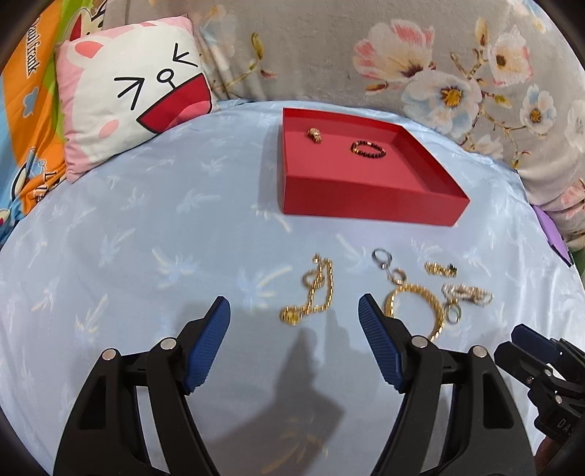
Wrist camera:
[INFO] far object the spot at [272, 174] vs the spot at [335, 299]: the spot at [272, 174]
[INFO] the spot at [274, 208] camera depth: 9.4 inches
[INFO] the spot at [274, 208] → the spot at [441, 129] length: 21.1 inches
